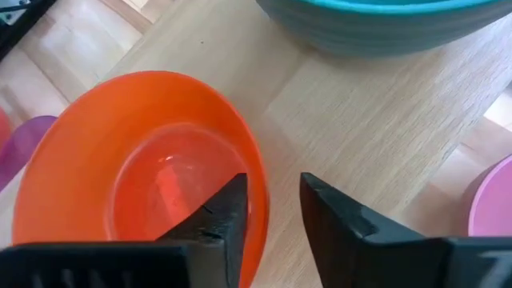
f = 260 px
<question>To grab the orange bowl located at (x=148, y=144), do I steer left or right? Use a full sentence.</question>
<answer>The orange bowl located at (x=148, y=144) is positioned to the gripper's left.</answer>
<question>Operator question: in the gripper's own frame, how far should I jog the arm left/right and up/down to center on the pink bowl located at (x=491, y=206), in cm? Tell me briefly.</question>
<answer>It's 19.8 cm to the right and 7.7 cm down.</answer>
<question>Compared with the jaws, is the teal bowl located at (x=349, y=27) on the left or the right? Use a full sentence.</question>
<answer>Aligning the TCP with the teal bowl located at (x=349, y=27) requires a shift to the right.</answer>
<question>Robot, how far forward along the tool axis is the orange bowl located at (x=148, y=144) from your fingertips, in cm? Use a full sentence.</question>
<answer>The forward distance from the fingertips along the tool axis to the orange bowl located at (x=148, y=144) is 5.0 cm.</answer>
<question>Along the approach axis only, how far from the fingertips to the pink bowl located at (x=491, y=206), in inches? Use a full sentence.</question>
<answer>Only counting the approach direction, the pink bowl located at (x=491, y=206) is forward of the fingertip plane by 3.9 in.</answer>
